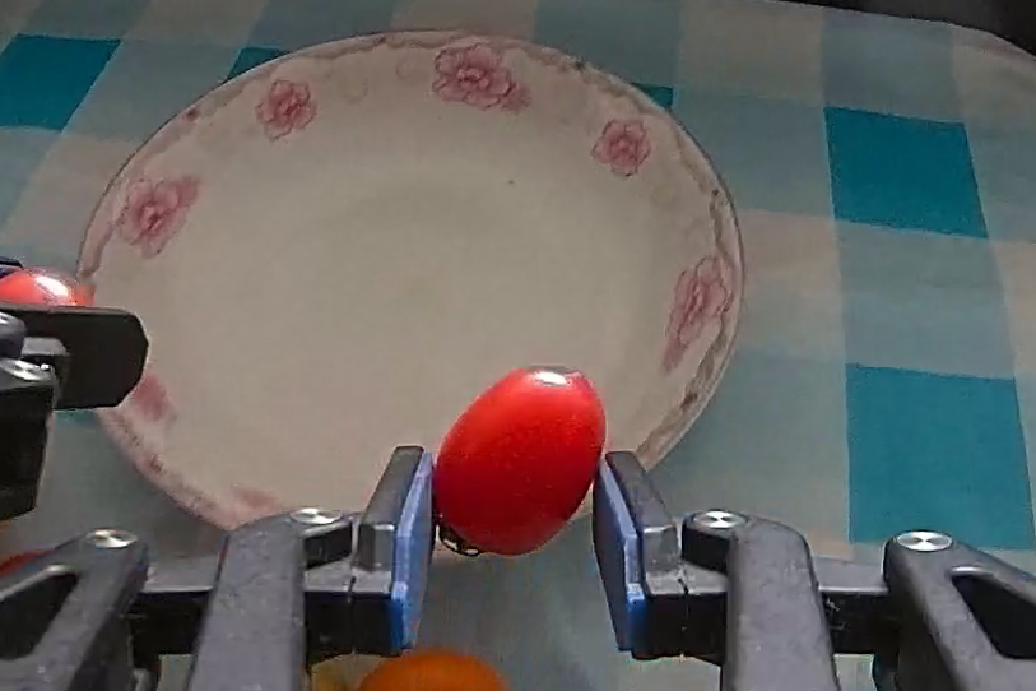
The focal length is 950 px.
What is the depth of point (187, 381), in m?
0.249
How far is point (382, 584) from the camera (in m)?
0.096
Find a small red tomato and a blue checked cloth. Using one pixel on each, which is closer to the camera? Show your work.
Small red tomato: at (514, 469), depth ~ 13.5 cm
Blue checked cloth: at (960, 355), depth ~ 26.5 cm
Compare the depths: 13.5 < 26.5
Closer to the camera: small red tomato
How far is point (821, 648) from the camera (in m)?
0.071
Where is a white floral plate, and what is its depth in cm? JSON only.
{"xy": [372, 227], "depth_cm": 29.0}
